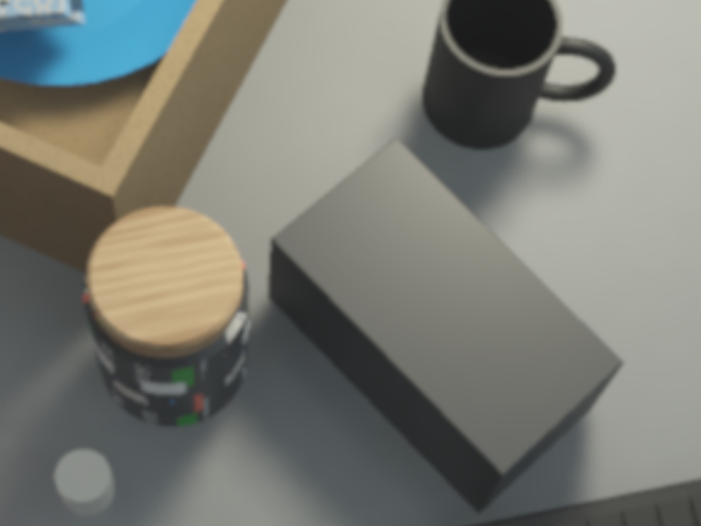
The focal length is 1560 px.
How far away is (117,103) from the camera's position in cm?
88.6

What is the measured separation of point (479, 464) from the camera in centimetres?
75.5

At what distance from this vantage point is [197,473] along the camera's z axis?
809 mm

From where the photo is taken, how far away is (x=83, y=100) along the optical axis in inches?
34.86

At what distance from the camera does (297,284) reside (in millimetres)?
794

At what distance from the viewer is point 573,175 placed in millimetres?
893

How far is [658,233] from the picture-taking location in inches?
34.74

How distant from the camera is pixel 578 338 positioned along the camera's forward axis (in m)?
0.77

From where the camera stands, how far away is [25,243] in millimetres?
848
